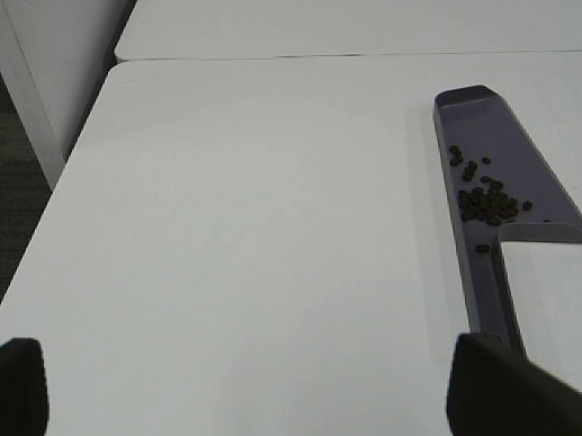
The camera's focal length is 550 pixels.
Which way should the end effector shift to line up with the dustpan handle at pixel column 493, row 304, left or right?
right
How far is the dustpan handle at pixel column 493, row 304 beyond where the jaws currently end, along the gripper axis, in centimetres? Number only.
27.7
